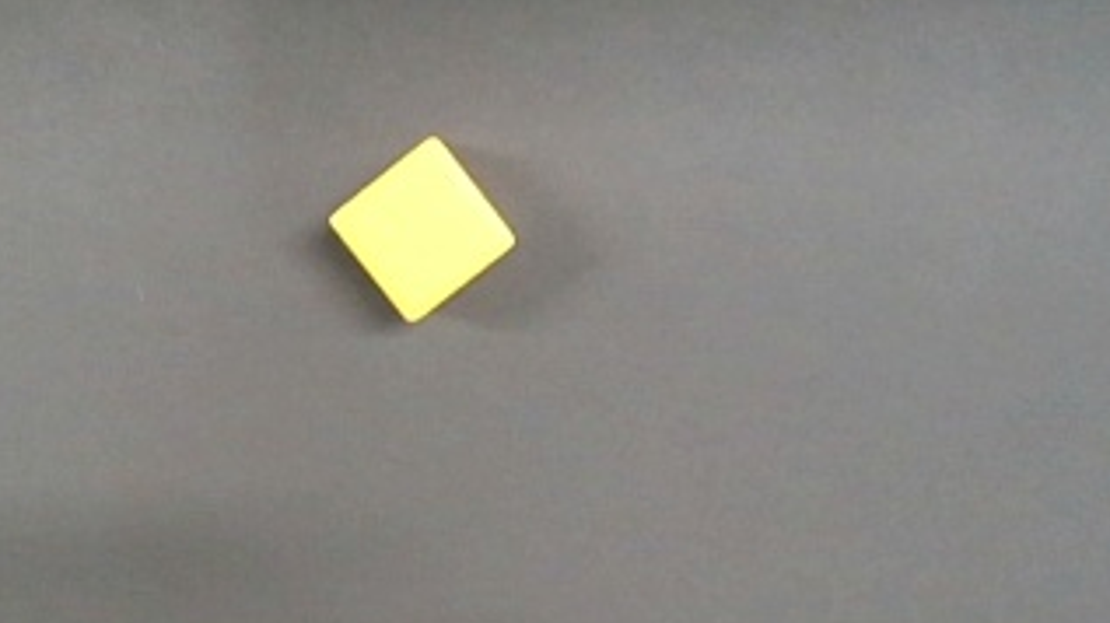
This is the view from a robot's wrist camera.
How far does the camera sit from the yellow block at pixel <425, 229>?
50.0 cm
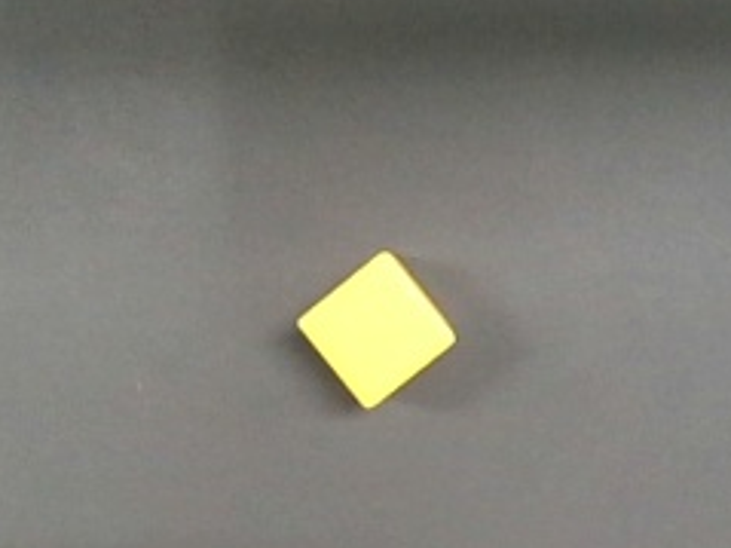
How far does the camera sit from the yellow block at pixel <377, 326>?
51.5 cm
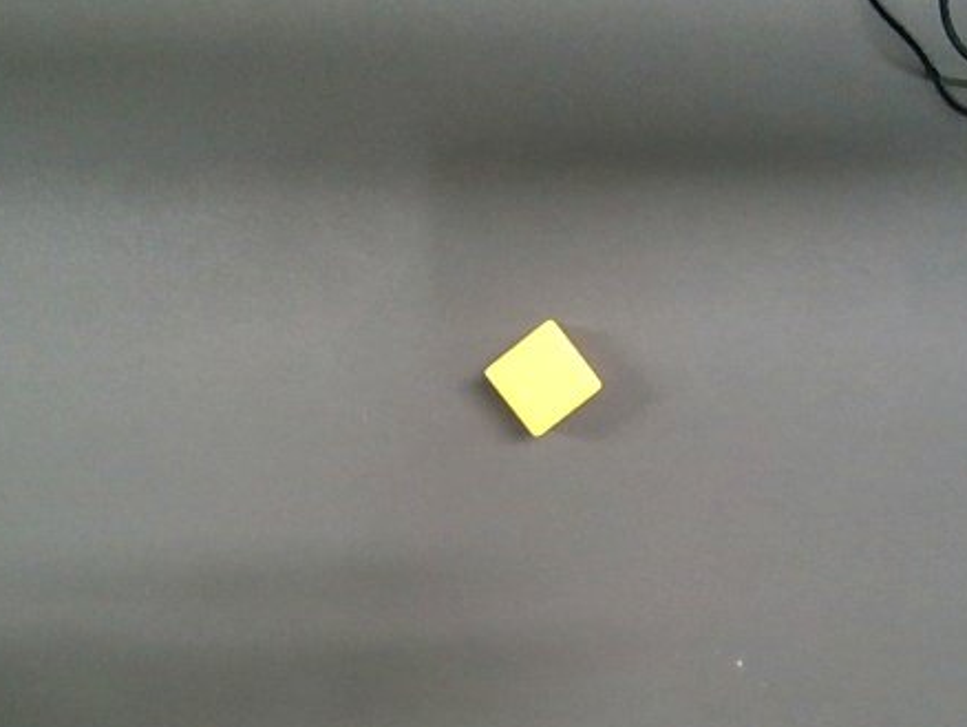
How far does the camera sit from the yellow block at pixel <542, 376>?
49.9 cm
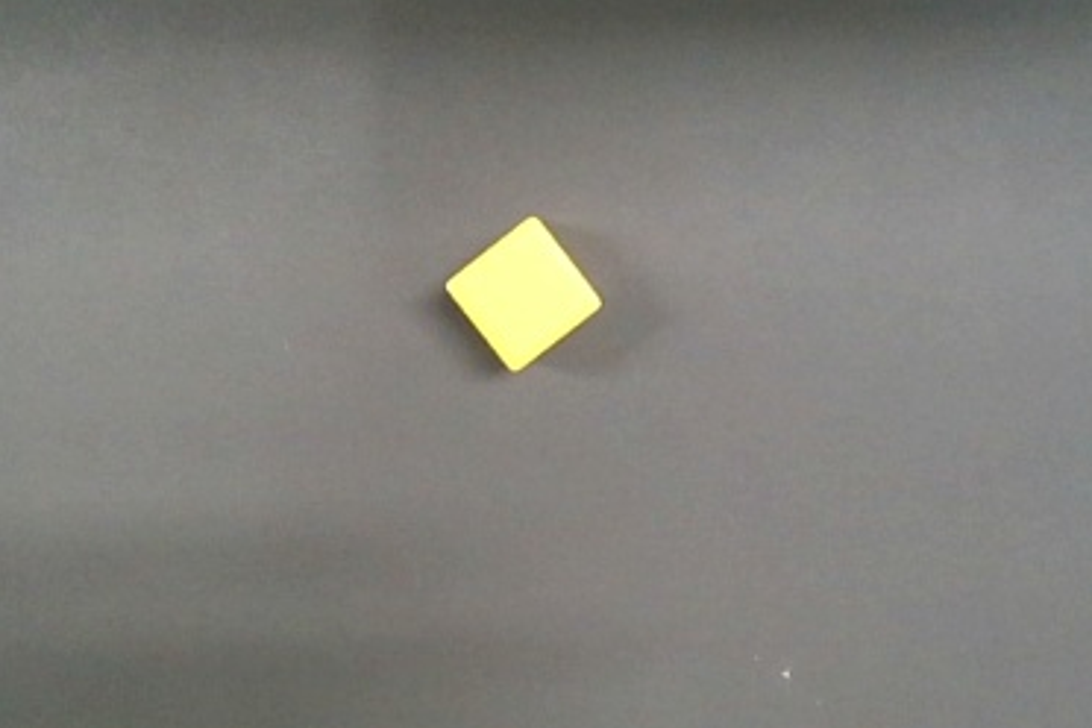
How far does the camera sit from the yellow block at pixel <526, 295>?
50.0 cm
